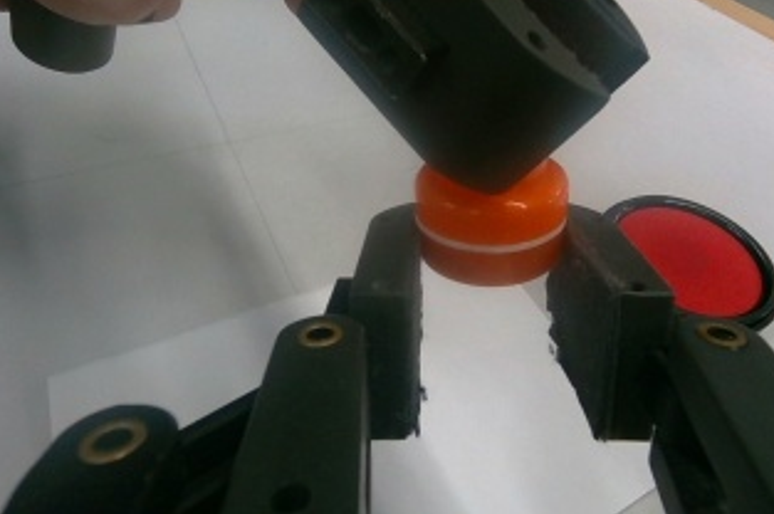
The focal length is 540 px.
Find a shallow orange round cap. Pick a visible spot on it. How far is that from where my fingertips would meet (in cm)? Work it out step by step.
Where the fingertips would meet: at (481, 250), depth ≈ 11.2 cm
Shallow orange round cap: at (493, 233), depth ≈ 8.4 cm
Forward = object depth − fingertip depth = 8.4 − 11.2 = -2.8 cm
Right of the fingertips ≈ 0.0 cm
Down from the fingertips ≈ -0.4 cm
Distance = √(forward² + right² + down²) = √((-2.8)² + 0.0² + (-0.4)²) = 2.8 cm
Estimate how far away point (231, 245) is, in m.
0.196
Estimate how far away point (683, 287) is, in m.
0.189
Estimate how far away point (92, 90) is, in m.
0.254
